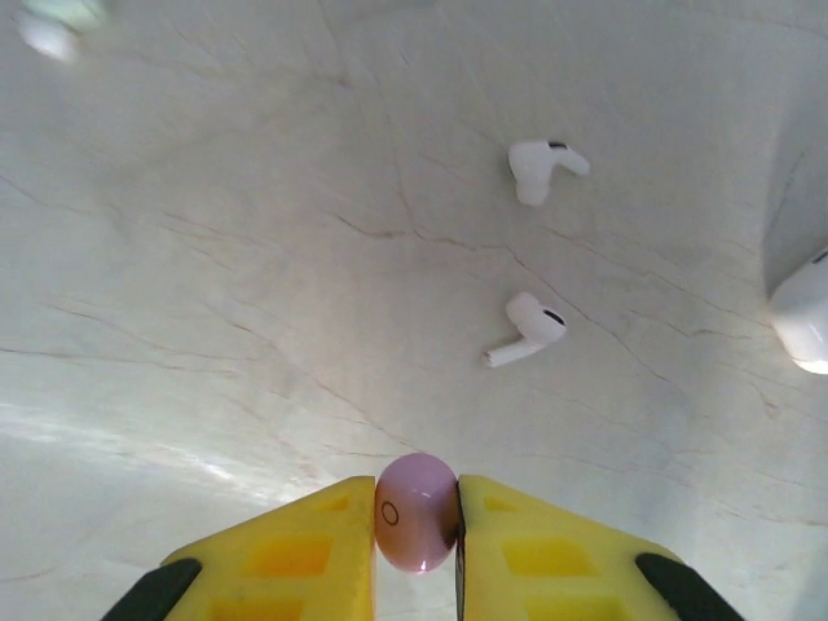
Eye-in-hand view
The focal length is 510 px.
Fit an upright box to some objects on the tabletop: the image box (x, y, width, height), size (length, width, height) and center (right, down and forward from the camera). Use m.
- white wireless earbud: [508, 141, 82, 66]; [0.029, 0.022, 0.015]; [0.049, -0.053, 0.184] m

